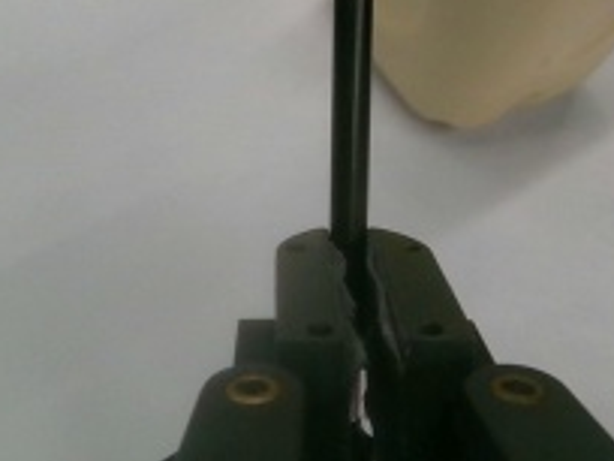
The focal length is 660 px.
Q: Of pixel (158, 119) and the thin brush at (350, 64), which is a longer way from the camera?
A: pixel (158, 119)
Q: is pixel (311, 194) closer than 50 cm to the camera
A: yes
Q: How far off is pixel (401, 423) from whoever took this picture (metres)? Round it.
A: about 0.08 m
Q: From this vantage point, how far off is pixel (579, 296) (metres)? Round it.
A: about 0.21 m
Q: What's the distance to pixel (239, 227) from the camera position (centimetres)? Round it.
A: about 20 cm
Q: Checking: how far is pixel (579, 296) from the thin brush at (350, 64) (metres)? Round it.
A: about 0.13 m
